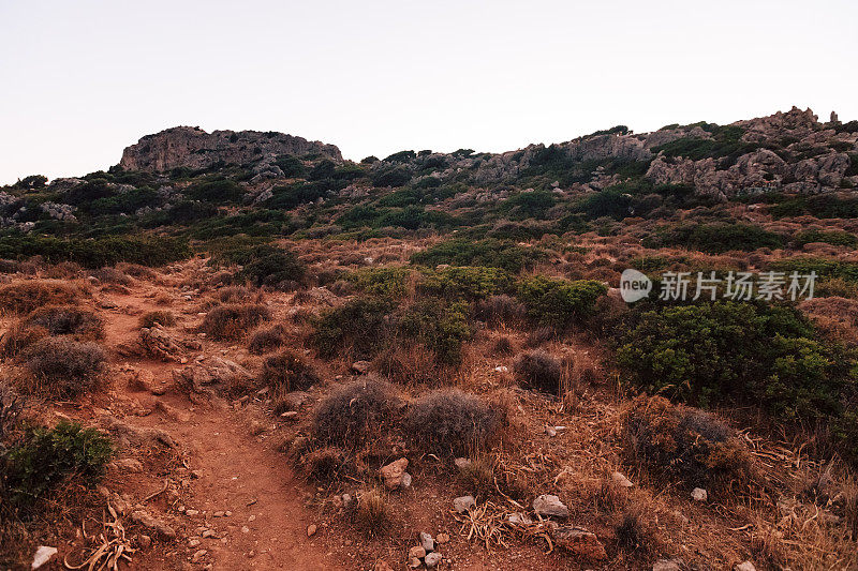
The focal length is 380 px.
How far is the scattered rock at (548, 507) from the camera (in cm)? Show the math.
Edges: (532, 505), (567, 507)
Physical size ~ 31.4 cm
Size in the image = sqrt((567 - 532)**2 + (507 - 505)**2) = 35 px
Distance from the camera = focal length * physical size / size in the image = 380 * 31.4 / 35 = 340.9 cm
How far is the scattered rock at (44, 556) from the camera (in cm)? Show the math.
Edges: (31, 570), (56, 547)
Physical size ~ 22.6 cm
Size in the image = sqrt((56 - 31)**2 + (570 - 547)**2) = 34 px
Distance from the camera = focal length * physical size / size in the image = 380 * 22.6 / 34 = 252.6 cm
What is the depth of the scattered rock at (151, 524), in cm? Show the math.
Edges: (132, 511), (174, 537)
Physical size ~ 40.8 cm
Size in the image = sqrt((174 - 132)**2 + (537 - 511)**2) = 49 px
Distance from the camera = focal length * physical size / size in the image = 380 * 40.8 / 49 = 316.4 cm
